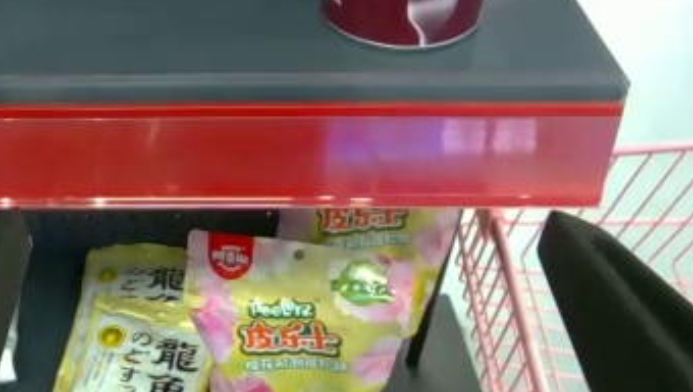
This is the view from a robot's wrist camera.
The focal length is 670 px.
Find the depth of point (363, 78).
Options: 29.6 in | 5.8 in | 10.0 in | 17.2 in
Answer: 10.0 in
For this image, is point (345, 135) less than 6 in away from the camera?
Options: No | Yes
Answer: No
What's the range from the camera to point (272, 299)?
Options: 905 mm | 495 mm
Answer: 495 mm
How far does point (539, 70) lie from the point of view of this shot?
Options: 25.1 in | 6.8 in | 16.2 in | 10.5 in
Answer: 10.5 in
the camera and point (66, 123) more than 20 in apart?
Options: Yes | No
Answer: No
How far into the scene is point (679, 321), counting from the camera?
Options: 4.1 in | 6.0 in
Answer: 4.1 in
